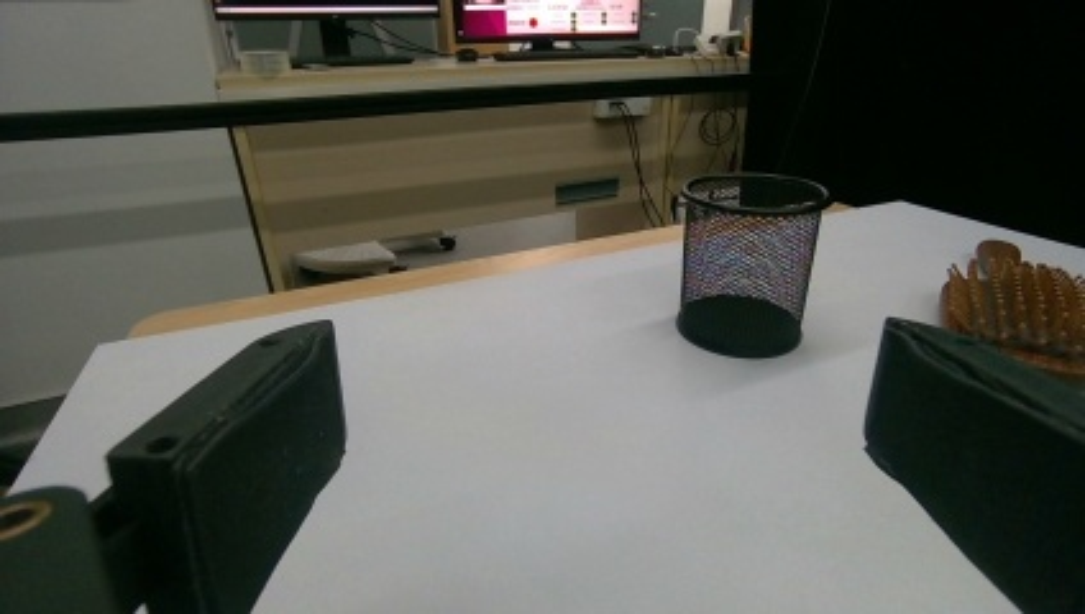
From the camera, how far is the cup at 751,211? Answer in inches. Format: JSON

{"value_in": 12.3}

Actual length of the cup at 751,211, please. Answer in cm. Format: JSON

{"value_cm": 12.5}

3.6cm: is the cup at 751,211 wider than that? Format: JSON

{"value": true}

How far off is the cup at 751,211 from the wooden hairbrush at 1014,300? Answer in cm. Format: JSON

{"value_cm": 18.6}

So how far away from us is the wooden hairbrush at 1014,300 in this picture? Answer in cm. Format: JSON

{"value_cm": 34.4}

